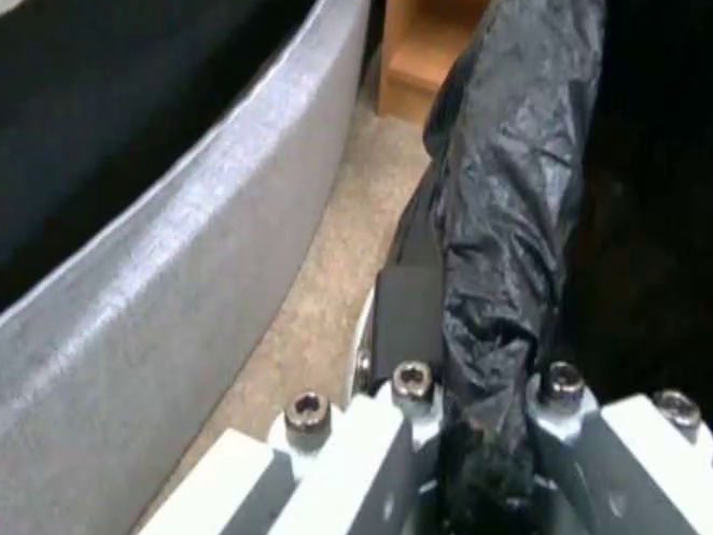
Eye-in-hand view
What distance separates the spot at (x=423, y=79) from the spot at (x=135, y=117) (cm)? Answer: 50.9 cm.
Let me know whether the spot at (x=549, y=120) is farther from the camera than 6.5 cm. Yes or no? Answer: Yes.
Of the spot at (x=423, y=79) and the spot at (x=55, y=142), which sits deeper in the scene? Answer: The spot at (x=423, y=79).
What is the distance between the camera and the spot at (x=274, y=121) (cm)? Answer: 48.3 cm.
